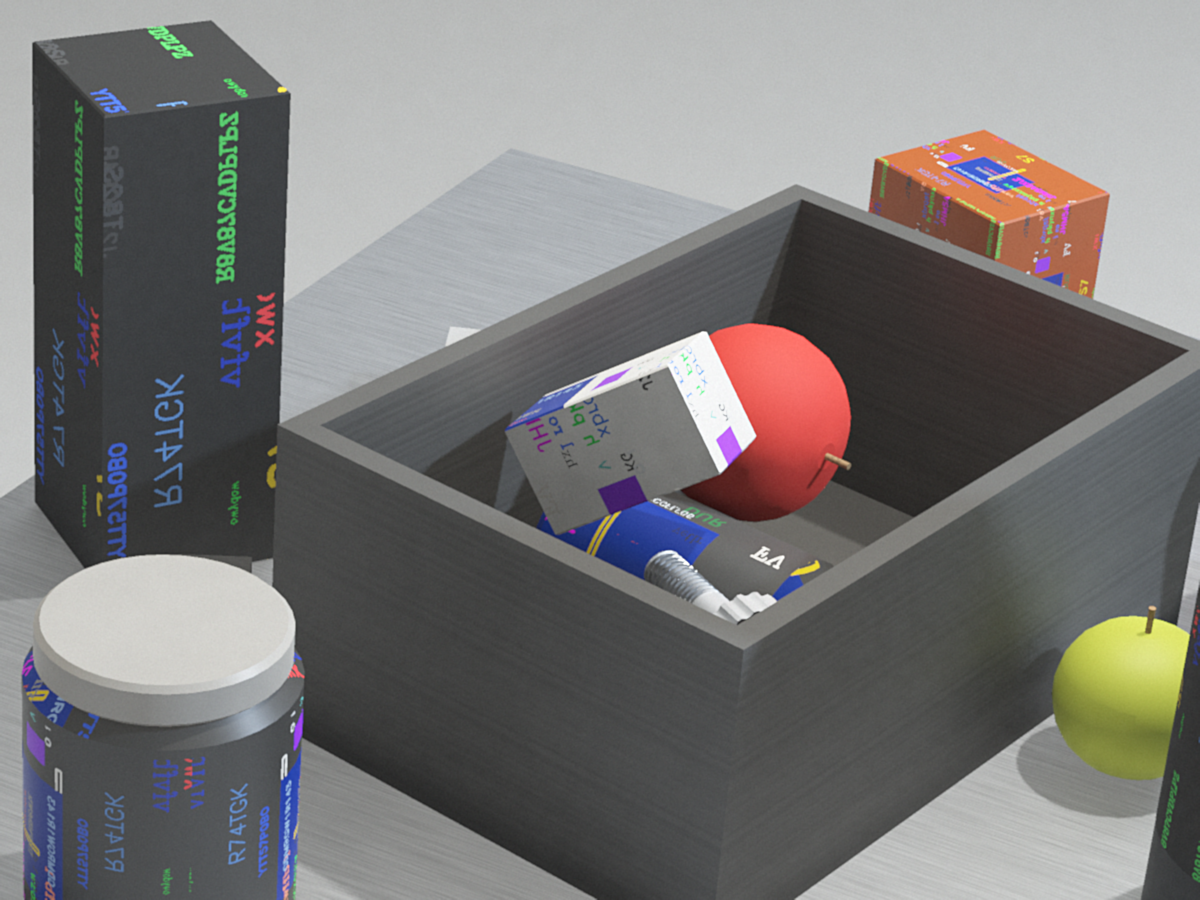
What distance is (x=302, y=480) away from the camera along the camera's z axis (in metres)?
1.155

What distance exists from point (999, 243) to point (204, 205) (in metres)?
0.340

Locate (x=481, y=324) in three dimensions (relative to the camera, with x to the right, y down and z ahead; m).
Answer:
(-0.053, -0.056, 1.501)

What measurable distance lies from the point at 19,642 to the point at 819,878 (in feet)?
1.025

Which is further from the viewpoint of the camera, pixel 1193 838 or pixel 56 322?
pixel 56 322

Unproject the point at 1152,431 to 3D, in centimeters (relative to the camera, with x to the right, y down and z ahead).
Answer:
(20.1, -0.7, 123.2)

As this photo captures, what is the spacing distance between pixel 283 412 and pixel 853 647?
385 millimetres

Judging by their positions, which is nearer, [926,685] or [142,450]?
[926,685]

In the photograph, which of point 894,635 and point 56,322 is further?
point 56,322

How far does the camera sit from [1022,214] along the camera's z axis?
1376mm

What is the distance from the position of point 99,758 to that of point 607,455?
243 millimetres

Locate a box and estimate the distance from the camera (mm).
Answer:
[631, 434], 1188 mm

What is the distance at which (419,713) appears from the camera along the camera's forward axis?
1.157 m

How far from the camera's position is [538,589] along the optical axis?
109.8 centimetres

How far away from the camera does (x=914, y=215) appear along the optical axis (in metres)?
1.405

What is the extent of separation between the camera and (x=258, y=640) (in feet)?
3.440

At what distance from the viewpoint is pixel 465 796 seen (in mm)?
1156

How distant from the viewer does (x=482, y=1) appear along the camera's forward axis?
12.594ft
